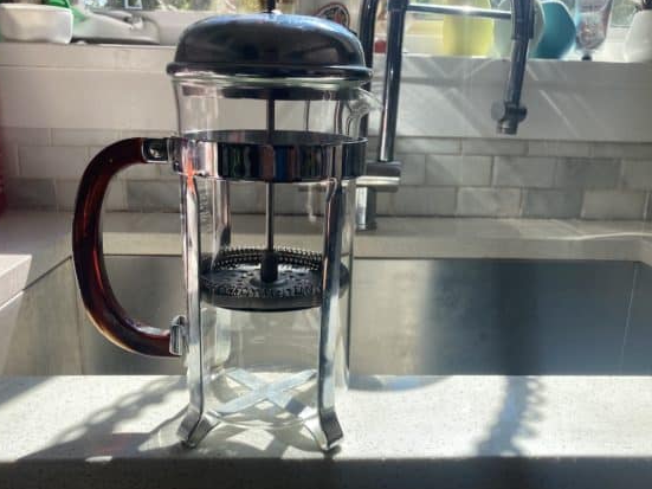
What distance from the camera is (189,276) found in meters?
0.37

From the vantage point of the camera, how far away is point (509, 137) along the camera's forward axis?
1.04m

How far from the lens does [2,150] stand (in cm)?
99

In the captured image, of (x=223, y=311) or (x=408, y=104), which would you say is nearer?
(x=223, y=311)

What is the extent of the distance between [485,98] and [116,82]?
627mm

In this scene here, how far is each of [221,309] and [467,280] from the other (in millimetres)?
610

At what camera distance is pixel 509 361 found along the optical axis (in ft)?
3.09

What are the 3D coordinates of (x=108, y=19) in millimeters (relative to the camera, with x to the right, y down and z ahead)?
(-387, -400, 1037)

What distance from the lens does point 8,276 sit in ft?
2.30

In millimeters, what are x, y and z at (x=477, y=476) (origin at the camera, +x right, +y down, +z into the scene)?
(96, 147, 365)

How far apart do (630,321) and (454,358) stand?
12.7 inches

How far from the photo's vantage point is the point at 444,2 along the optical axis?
1.11m

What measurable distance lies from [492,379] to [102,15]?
0.94m

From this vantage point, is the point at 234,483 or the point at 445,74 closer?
the point at 234,483

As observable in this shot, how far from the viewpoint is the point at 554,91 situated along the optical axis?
1.02 metres

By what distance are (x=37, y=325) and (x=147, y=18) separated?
2.00 ft

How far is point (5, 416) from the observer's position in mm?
398

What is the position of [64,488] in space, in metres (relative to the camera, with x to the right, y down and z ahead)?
(-0.16, 0.15, 0.36)

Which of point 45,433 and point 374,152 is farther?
point 374,152

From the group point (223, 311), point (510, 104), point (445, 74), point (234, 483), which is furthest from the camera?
point (445, 74)

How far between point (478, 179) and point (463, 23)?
11.1 inches

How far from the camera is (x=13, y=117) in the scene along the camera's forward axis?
97cm

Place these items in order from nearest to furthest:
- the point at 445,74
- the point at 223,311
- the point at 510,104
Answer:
1. the point at 223,311
2. the point at 510,104
3. the point at 445,74
